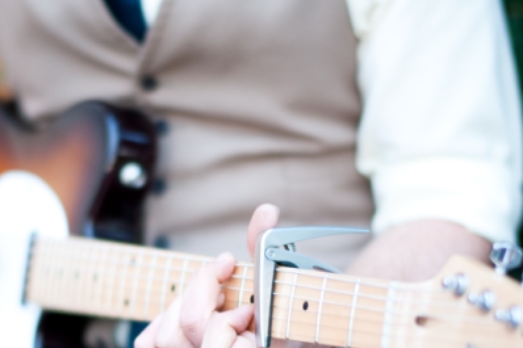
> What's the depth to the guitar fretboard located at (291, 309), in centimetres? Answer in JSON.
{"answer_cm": 77.3}
